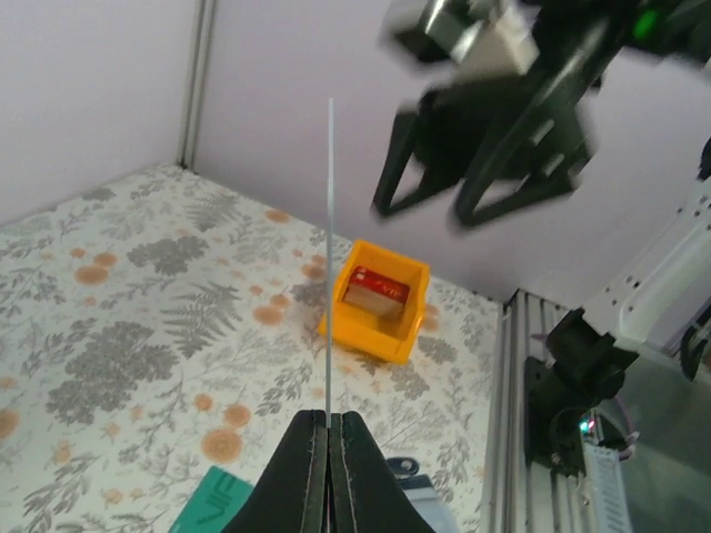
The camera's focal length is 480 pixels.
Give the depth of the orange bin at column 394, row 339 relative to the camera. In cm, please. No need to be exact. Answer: It's roughly 62 centimetres from the lens.
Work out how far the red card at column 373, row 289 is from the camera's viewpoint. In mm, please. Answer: Approximately 715 millimetres.
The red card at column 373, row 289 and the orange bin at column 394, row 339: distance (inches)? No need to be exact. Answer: ~5 inches
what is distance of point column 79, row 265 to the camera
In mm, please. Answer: 615 millimetres from the camera.
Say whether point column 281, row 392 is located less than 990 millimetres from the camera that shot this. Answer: Yep
